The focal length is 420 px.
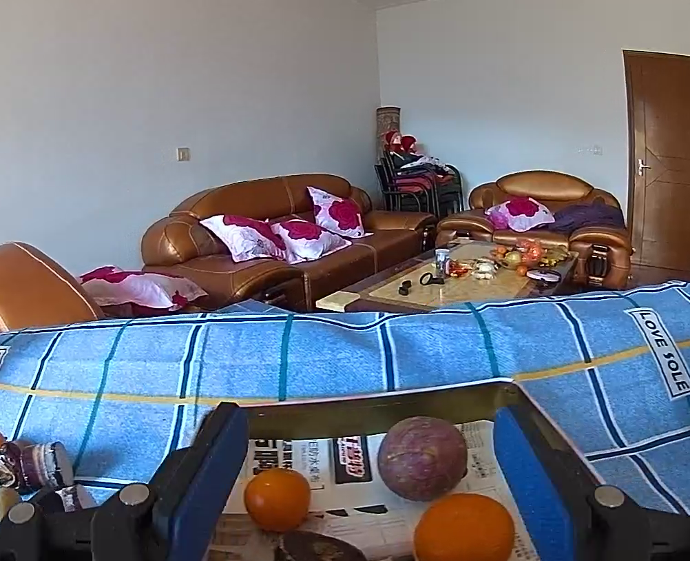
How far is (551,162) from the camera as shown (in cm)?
369.4

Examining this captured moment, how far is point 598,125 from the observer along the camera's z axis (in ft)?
11.07

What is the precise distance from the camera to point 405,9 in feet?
13.31

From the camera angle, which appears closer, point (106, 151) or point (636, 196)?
point (106, 151)

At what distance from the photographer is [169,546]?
62 millimetres

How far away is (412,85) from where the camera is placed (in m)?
4.26

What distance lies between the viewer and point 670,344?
0.28 meters

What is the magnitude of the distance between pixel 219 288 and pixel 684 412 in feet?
6.20

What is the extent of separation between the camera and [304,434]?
0.863 feet

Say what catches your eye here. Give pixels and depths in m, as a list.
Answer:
- mottled purple fruit [423, 458]: 0.200 m

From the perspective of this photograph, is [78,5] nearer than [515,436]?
No

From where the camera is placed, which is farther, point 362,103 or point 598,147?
point 362,103

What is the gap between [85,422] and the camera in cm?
28.2

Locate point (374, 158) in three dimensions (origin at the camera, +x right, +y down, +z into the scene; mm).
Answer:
(306, -1310, 4428)

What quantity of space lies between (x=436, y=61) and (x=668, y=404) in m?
4.58

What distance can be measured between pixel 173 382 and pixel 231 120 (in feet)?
9.78

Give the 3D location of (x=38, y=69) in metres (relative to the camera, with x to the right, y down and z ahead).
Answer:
(-1.718, -1.183, 1.671)

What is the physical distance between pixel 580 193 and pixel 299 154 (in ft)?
8.12
